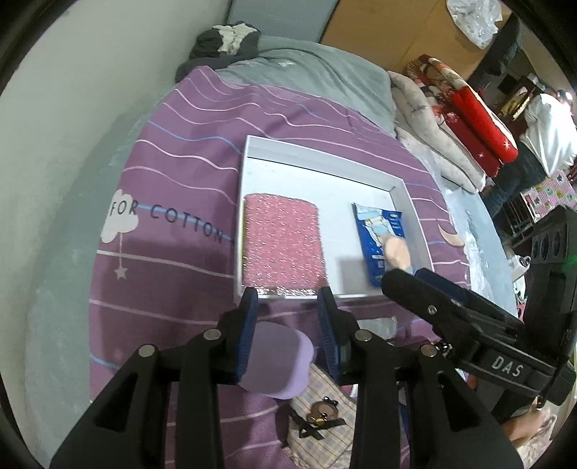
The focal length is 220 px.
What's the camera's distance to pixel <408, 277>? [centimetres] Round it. 12 centimetres
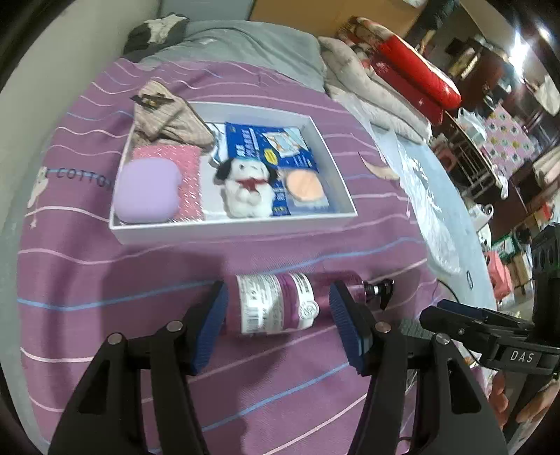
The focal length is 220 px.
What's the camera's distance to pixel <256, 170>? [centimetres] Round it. 23 centimetres
